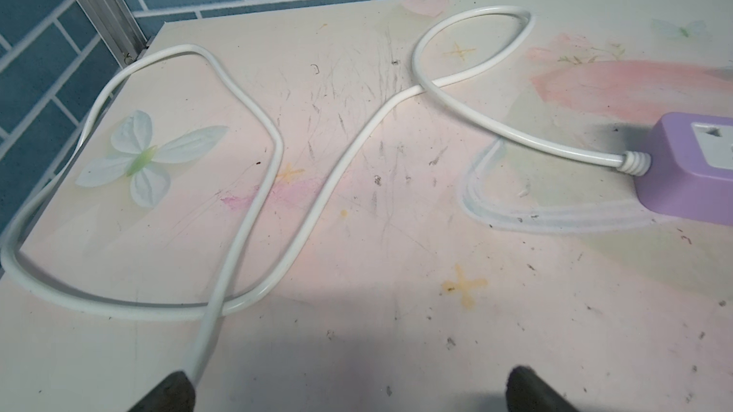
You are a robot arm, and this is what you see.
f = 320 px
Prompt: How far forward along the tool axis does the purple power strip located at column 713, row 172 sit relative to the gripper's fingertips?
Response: About 8.9 cm along the axis.

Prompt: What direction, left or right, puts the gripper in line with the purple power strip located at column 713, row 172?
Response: The answer is right.

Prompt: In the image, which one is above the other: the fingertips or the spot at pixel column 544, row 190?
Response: The spot at pixel column 544, row 190 appears above the fingertips in the image.

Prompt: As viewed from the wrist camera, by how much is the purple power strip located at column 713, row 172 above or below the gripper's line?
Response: About 2.1 cm up.

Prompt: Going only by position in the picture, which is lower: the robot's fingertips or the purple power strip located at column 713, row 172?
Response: The robot's fingertips are lower in the picture.

